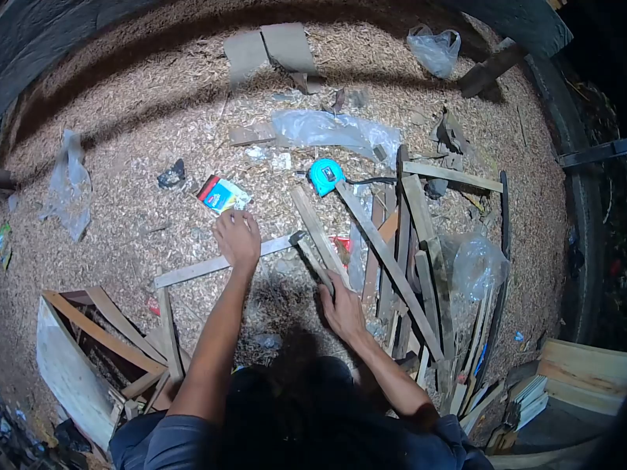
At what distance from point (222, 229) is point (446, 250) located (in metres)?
0.526

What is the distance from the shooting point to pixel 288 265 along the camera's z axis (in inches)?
21.49

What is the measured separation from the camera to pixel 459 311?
605mm

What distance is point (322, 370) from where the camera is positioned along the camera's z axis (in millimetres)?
532

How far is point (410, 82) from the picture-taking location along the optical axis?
589 millimetres

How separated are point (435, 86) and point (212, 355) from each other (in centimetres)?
88.7

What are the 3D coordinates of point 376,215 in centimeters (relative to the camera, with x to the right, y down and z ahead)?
(15.3, -4.6, 57.2)

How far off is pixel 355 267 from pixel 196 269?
365 mm

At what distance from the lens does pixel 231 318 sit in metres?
0.324

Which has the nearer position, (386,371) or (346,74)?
(386,371)

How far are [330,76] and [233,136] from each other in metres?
0.300

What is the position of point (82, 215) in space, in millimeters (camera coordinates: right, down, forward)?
(-635, -57, 438)

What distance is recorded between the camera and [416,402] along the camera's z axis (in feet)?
1.059

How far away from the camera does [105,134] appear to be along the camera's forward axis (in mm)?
454

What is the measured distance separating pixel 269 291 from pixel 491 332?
0.769 meters

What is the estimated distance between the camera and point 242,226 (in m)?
0.489

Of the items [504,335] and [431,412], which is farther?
[504,335]

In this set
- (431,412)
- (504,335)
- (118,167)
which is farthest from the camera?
(504,335)

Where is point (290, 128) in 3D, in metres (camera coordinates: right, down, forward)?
(-0.054, -0.262, 0.554)

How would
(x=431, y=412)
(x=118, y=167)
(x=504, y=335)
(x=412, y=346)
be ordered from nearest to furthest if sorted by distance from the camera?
(x=431, y=412) → (x=118, y=167) → (x=412, y=346) → (x=504, y=335)

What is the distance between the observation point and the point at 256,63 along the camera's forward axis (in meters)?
0.486

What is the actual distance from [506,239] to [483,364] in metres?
0.447
